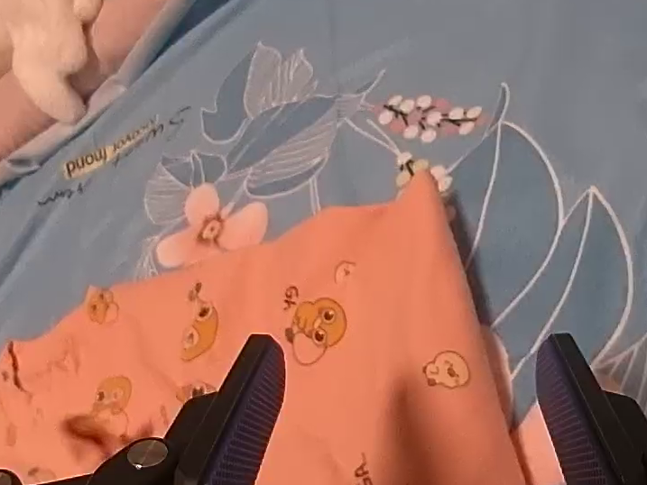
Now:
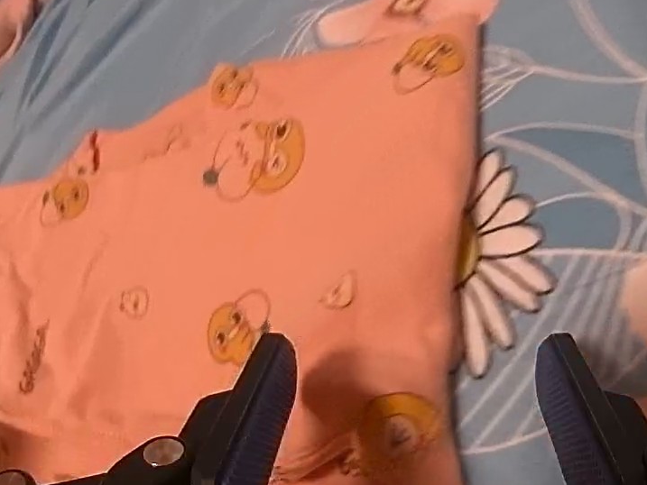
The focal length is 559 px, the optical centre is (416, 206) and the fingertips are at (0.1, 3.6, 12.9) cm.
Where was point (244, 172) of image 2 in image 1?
[114, 382]
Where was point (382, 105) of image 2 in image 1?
[193, 324]
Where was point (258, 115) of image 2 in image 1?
[119, 332]
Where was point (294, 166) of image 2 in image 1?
[142, 376]
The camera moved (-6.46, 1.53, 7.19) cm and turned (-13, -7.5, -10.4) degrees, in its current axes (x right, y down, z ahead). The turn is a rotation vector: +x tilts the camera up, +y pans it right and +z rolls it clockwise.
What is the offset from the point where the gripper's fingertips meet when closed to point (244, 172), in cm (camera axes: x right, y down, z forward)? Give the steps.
Match in image 1: (114, 382)
Lens distortion: too large to triangulate
Depth ~ 20.9 cm
Right of the camera ~ -6.6 cm
Down from the camera ~ -1.3 cm
From the fingertips = (right, down, depth) - fingertips = (-6.6, -1.3, 20.9) - (0.1, 3.6, 12.9) = (-6.7, -4.9, 8.0) cm
Between the fingers? no
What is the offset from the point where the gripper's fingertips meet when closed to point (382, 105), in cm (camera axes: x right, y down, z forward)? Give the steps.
Match in image 1: (193, 324)
Lens distortion: too large to triangulate
Depth ~ 18.4 cm
Right of the camera = (x - centre x) * depth / focal length = (382 - 416) * 18.4 / 559 = -1.1 cm
Down from the camera = (y - centre y) * depth / focal length = (105 - 206) * 18.4 / 559 = -3.3 cm
From the fingertips = (right, down, depth) - fingertips = (-1.1, -3.3, 18.4) - (0.1, 3.6, 12.9) = (-1.2, -6.9, 5.5) cm
Between the fingers? no
